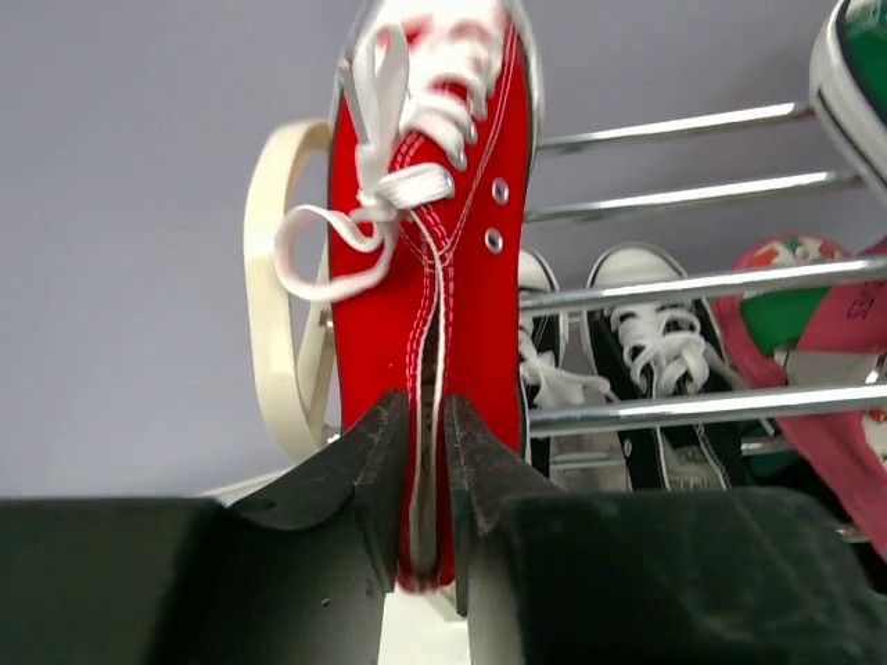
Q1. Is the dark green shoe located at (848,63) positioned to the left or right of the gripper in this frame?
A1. Right.

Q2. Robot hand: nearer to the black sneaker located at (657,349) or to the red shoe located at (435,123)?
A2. The red shoe.

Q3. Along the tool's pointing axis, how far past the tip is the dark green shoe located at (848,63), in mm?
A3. 179 mm.

